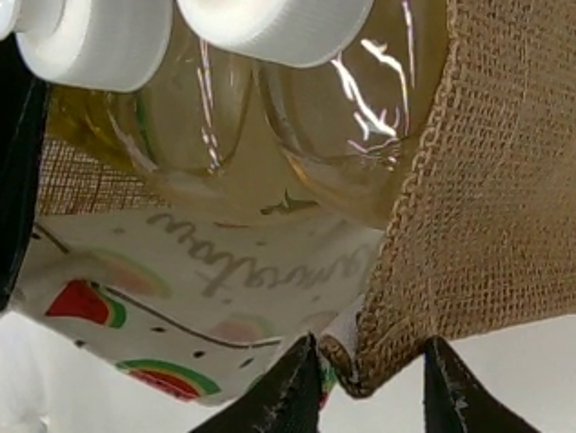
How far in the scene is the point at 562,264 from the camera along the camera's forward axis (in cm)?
16.9

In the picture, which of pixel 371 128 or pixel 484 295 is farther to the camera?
pixel 484 295

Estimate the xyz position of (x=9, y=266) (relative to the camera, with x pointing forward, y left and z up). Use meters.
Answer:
(0.183, 0.067, -0.012)

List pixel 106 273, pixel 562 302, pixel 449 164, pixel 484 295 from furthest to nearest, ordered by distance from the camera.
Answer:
pixel 106 273
pixel 562 302
pixel 484 295
pixel 449 164

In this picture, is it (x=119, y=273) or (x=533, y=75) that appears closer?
(x=533, y=75)

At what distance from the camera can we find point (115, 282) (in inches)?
9.10

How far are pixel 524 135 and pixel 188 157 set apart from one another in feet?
0.236

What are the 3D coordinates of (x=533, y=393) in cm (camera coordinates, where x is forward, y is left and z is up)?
(26.3, -9.5, -6.9)

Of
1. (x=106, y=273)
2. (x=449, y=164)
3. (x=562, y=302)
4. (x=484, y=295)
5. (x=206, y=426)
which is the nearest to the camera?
(x=206, y=426)

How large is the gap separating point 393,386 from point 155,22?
21.0 cm

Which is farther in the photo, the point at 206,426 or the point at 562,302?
the point at 562,302

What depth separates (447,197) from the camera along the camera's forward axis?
0.126 meters

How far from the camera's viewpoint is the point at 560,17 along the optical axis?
0.136m

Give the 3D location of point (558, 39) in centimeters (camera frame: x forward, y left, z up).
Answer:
(13.8, -5.4, 3.6)

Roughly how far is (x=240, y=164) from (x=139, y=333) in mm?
93

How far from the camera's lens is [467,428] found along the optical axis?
0.301 ft

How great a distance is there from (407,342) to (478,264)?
25 mm

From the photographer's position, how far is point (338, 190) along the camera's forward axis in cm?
13.9

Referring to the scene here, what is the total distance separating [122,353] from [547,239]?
13.0 centimetres

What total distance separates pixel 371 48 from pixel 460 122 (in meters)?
0.019

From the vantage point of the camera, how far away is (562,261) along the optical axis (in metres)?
0.169

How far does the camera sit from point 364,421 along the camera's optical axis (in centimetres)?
31.9

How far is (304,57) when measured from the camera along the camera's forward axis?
0.380ft
